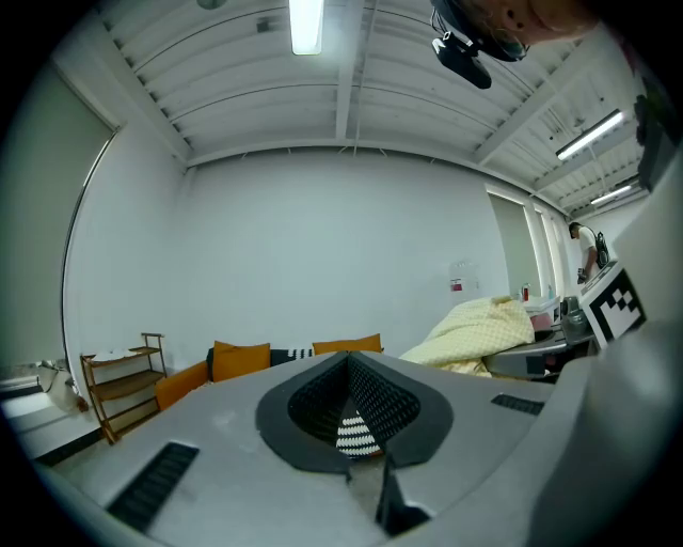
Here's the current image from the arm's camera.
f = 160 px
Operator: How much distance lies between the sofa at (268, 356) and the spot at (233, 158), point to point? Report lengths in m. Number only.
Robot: 2.04
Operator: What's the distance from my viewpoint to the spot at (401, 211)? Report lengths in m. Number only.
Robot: 1.44
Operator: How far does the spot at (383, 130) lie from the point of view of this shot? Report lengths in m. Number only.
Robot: 1.38
